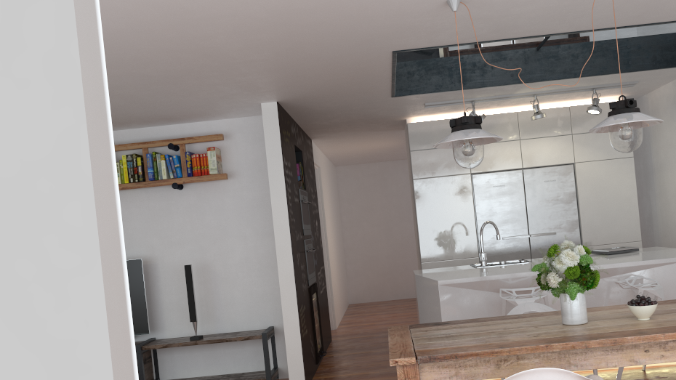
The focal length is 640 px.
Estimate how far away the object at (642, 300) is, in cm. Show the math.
Edges: (627, 301), (657, 301)
Actual size ≈ 15.5 cm
Size in the image = 657 − 627 = 30 px
Depth = focal length × actual size ÷ size in the image = 640 × 15.5 ÷ 30 = 330.7 cm
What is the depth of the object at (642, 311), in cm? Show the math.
Edges: (628, 307), (657, 306)
Actual size ≈ 14.8 cm
Size in the image = √((657 − 628)² + (307 − 306)²) = 29 px
Depth = focal length × actual size ÷ size in the image = 640 × 14.8 ÷ 29 = 326.6 cm
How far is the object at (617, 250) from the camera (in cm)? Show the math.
Edges: (591, 252), (639, 249)
Actual size ≈ 42.9 cm
Size in the image = √((639 − 591)² + (252 − 249)²) = 48 px
Depth = focal length × actual size ÷ size in the image = 640 × 42.9 ÷ 48 = 572.0 cm
